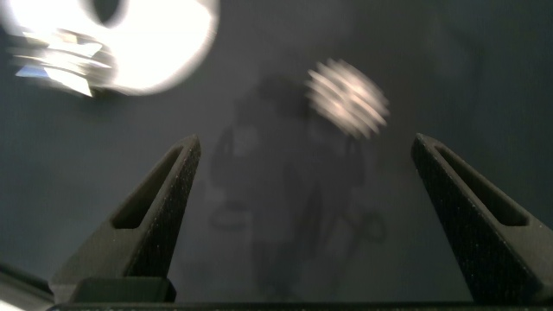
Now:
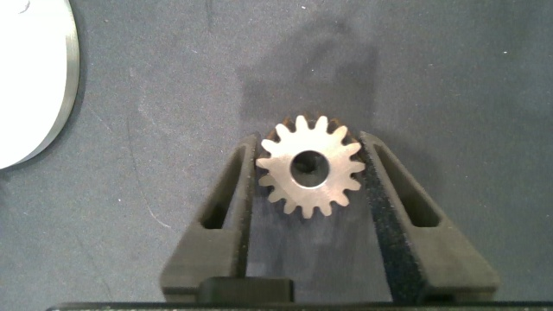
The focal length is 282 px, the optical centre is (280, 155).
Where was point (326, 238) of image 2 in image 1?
[330, 148]
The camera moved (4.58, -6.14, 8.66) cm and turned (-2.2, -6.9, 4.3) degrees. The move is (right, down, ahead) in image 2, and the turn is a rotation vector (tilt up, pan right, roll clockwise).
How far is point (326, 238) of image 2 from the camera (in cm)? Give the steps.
Same point in image 1: (330, 148)
Lens distortion: small
Corrected for the turn = (330, 148) rotated by (2.2, 6.9, -4.3) degrees = (365, 132)
Shift in y = 132 - 238 = -106 px
Pixels from centre = 132 - 155 = -23 px
Depth = (focal length · move down - pixels from centre · move ahead) / shift = (282 · (-6.14) - (-23) · 8.66) / (-106) = (-1731.48 - (-199.18)) / (-106) = -1532.3 / (-106) = 14.5 cm
